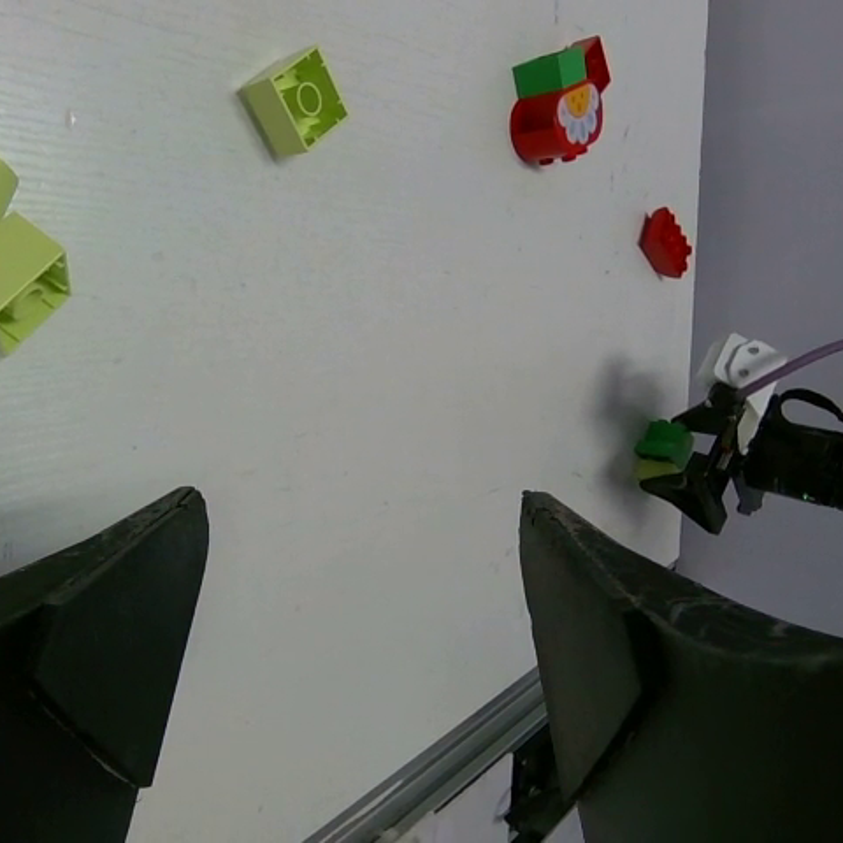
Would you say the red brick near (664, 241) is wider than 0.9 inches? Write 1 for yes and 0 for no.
1
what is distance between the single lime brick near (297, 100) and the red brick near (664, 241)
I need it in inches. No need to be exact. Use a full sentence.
The real-world distance between the single lime brick near (297, 100) and the red brick near (664, 241) is approximately 16 inches.
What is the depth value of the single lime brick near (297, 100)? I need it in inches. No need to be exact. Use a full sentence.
The image puts the single lime brick near (297, 100) at a depth of 11 inches.
